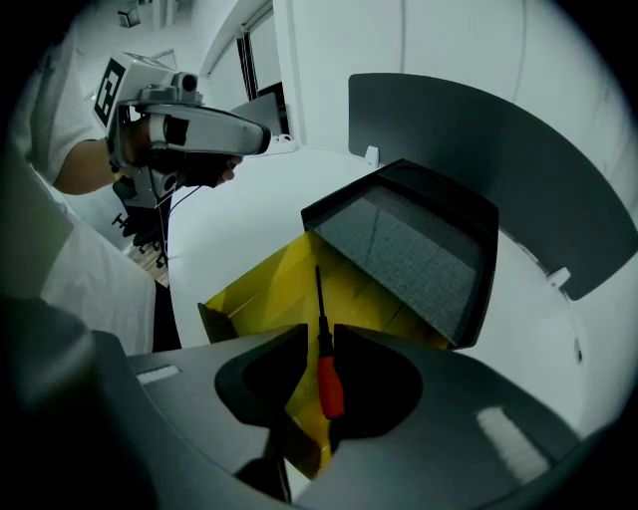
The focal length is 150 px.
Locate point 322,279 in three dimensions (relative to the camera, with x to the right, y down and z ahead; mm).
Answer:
(2, 36, 196)

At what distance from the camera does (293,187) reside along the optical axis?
0.35m

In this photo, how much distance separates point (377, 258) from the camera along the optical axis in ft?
0.47

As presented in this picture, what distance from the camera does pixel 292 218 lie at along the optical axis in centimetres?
28.0

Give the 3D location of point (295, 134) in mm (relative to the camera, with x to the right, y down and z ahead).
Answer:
(-129, -601, 653)

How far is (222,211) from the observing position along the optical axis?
0.32 metres

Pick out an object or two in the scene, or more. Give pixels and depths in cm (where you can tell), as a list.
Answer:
- black cabinet (419, 248): 14.5 cm
- screwdriver (327, 383)
- upright dark panel (518, 149)
- yellow drawer (249, 294): 17.8 cm

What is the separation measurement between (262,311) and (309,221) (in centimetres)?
12.7

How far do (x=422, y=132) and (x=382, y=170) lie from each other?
0.19 m

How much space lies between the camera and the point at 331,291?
185 millimetres

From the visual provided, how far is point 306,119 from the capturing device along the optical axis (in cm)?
57.0

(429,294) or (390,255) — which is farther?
(390,255)

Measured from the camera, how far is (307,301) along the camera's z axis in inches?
7.09

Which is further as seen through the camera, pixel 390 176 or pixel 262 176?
pixel 262 176

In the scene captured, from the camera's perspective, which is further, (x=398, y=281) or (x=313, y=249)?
(x=313, y=249)

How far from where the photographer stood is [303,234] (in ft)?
0.61

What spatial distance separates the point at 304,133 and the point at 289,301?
0.80 m

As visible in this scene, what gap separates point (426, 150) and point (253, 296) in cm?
45.5
